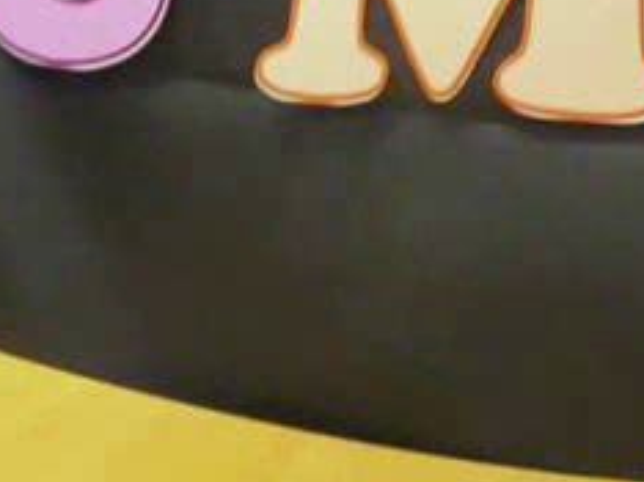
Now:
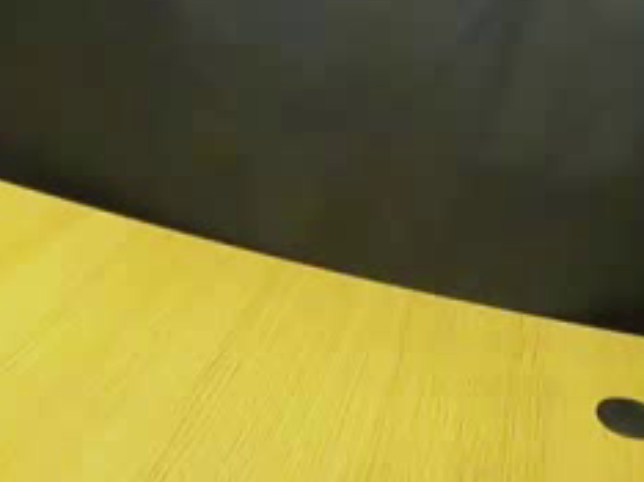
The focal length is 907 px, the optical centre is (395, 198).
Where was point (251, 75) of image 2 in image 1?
[486, 290]
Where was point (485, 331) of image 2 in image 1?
out of view
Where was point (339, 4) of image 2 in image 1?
[571, 211]
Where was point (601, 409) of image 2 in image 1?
out of view
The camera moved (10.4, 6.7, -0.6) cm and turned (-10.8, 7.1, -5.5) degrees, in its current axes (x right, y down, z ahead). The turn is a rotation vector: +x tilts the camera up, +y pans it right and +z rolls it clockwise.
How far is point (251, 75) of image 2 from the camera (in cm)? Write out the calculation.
Same point in image 1: (486, 290)
Lens distortion: too large to triangulate
Estimated depth ~ 76.9 cm
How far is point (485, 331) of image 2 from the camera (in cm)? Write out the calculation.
Same point in image 1: out of view, so can't triangulate
Estimated depth ~ 75.8 cm
